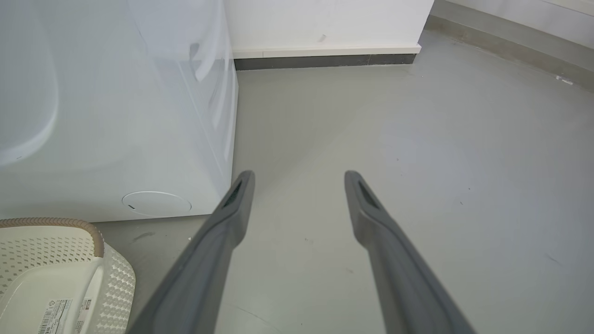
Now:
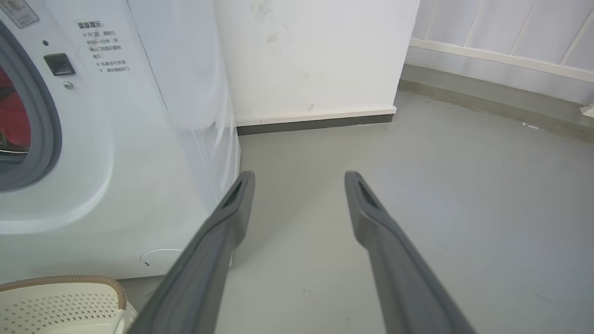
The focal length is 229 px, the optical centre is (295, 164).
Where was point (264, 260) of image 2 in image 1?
[263, 208]
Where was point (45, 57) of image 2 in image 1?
out of view
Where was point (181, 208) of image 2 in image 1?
[161, 144]
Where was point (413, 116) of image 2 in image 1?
[437, 59]
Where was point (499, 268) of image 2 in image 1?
[516, 230]
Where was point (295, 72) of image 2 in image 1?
out of view
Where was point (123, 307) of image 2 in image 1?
[100, 254]
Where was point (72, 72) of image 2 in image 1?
out of view
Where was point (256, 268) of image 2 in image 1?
[255, 216]
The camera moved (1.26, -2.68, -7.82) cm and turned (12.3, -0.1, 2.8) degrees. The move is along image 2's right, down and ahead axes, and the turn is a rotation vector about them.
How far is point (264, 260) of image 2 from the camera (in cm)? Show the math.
In image 1: (263, 208)
Lens distortion: small
Corrected for the turn = (263, 208) rotated by (-12.3, 0.1, -2.8) degrees = (265, 264)
Disparity in y = 264 - 260 = 4 px, too small to triangulate
Depth ≈ 56.9 cm
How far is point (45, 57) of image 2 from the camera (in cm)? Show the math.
In image 1: out of view, so can't triangulate
Depth ≈ 22.5 cm
